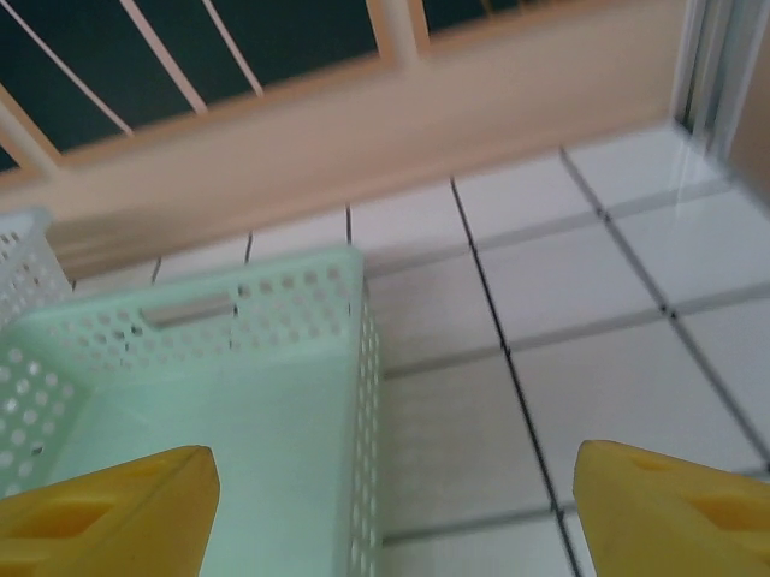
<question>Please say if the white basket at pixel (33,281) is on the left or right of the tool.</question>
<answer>left</answer>
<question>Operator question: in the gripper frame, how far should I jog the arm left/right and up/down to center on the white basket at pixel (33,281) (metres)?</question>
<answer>0.255 metres left and 0.070 metres down</answer>
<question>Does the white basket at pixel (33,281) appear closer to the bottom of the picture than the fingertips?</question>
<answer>no</answer>
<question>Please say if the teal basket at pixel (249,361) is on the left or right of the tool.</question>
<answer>left</answer>
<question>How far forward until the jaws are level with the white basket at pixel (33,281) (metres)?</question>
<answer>0.236 metres</answer>
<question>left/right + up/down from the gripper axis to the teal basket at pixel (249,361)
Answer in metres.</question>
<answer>0.100 metres left and 0.124 metres down</answer>
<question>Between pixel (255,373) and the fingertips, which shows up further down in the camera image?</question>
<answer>the fingertips</answer>
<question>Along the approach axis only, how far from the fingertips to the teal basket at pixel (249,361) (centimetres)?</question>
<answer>21.7 centimetres</answer>
